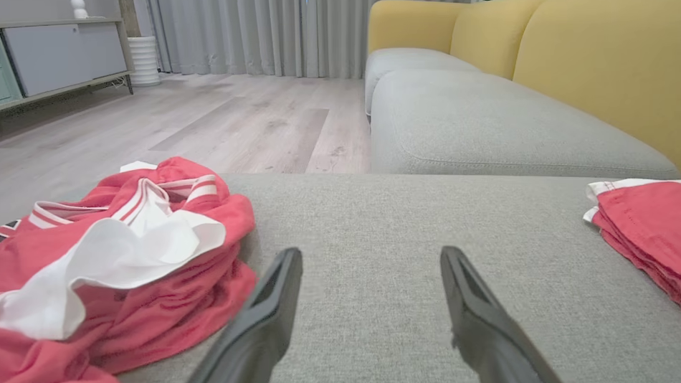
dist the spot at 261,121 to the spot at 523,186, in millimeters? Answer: 1865 millimeters.
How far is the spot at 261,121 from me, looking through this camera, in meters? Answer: 2.09 meters.
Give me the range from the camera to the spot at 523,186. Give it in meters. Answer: 0.39 meters.
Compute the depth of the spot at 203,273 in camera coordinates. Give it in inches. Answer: 8 inches.
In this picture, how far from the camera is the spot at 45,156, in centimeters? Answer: 160 centimeters.
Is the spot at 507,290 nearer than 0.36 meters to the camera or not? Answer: Yes.
